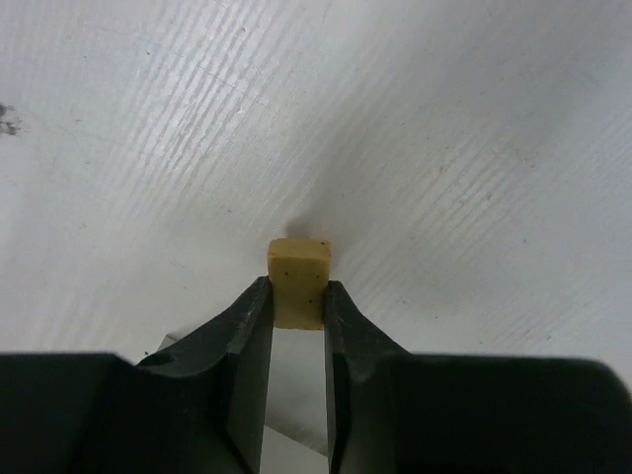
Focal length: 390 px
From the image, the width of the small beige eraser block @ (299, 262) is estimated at 1.9 centimeters.
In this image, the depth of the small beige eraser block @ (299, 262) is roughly 13.1 centimeters.
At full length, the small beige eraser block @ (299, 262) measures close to 3.3 centimeters.
